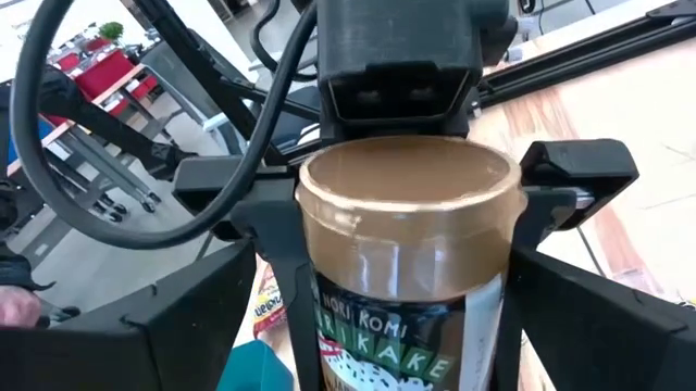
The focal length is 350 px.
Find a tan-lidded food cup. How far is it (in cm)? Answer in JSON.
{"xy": [411, 200], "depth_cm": 7.6}
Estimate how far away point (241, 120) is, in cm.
68.4
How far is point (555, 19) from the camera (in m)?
2.23
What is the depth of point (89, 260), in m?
2.98
